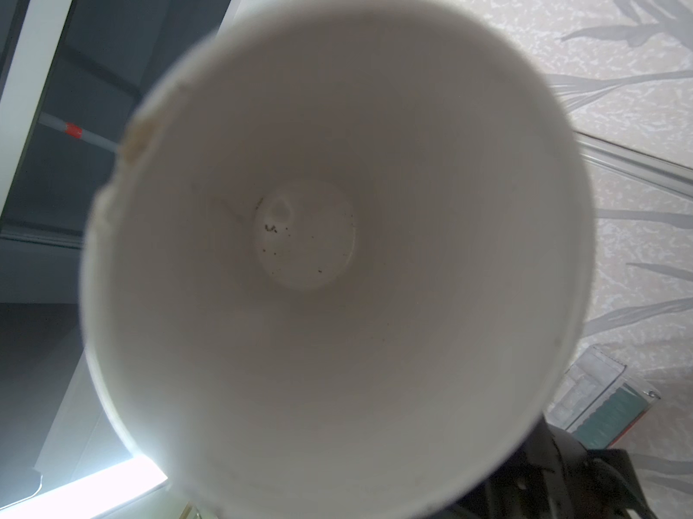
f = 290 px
[INFO] closest to lens, pixel x=35, y=284 or pixel x=639, y=100: pixel x=639, y=100
[INFO] distant one of pixel x=625, y=407, pixel x=38, y=205: pixel x=38, y=205
[INFO] distance from pixel x=657, y=316 to pixel x=563, y=59: 443 mm
[INFO] lens-to-pixel x=657, y=316 distance: 535 mm
